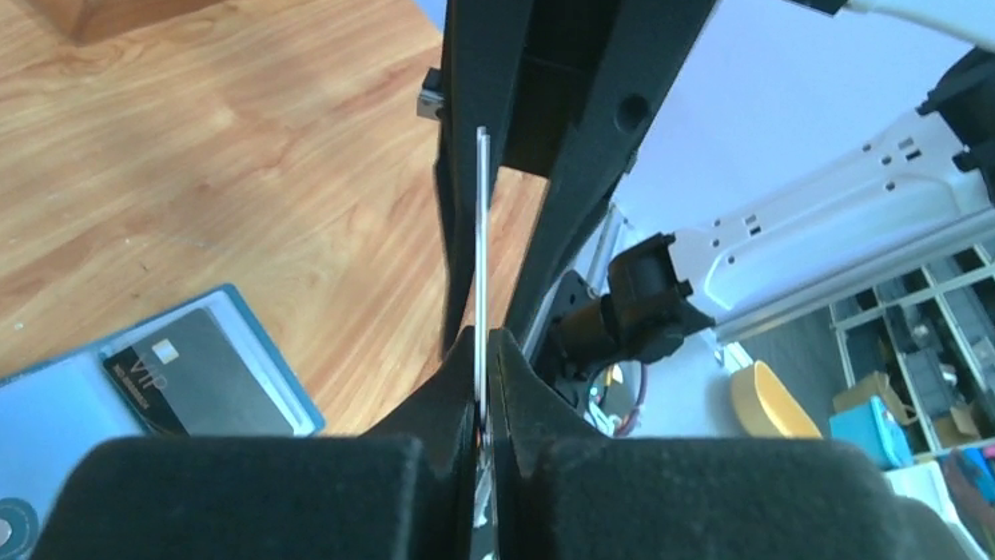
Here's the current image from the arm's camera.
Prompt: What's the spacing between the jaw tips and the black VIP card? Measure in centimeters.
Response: 21.5 centimetres.

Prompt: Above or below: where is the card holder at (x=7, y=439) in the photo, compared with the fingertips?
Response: Below.

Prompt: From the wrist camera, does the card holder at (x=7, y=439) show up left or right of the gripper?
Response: Left.

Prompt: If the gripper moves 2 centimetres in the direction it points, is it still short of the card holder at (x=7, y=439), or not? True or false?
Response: False.

